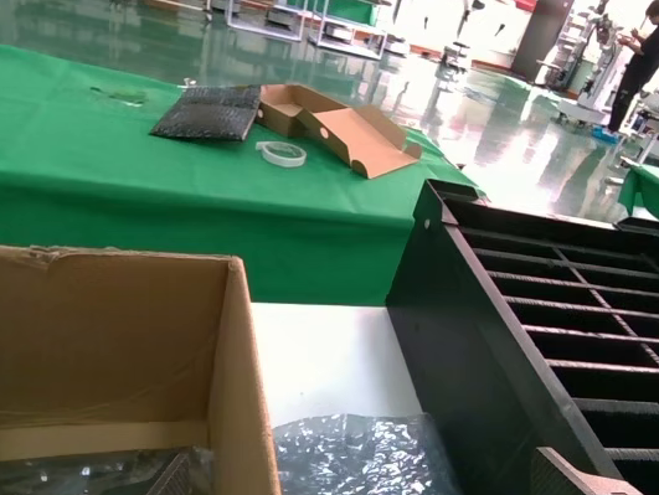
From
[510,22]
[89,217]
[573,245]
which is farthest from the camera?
[510,22]

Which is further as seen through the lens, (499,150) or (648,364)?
(499,150)

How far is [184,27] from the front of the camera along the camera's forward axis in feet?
18.33

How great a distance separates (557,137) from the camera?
558.9cm

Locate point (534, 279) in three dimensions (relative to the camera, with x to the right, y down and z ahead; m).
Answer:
(0.194, 0.031, 0.454)

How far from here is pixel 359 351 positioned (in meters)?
0.51

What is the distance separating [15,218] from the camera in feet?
2.30

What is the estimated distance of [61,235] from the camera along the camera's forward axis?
72.9cm

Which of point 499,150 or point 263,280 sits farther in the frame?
point 499,150

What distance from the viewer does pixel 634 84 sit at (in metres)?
5.62

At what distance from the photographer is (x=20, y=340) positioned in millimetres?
304

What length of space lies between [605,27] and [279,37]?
4.18m

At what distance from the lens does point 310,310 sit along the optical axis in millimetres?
546

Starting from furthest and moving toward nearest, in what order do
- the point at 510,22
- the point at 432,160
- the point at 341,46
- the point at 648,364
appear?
the point at 510,22, the point at 341,46, the point at 432,160, the point at 648,364

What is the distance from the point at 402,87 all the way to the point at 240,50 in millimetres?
1894

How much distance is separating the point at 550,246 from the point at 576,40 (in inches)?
310.90

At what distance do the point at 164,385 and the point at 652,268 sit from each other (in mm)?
544

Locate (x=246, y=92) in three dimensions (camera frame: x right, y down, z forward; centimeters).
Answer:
(-18.7, -35.0, 111.3)

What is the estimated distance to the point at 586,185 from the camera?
14.060 ft

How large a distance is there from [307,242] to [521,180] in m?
3.55

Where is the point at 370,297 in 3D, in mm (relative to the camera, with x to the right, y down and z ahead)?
(80, 97, 943)

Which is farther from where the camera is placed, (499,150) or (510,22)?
(510,22)

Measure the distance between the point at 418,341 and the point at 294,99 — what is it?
93.7 centimetres
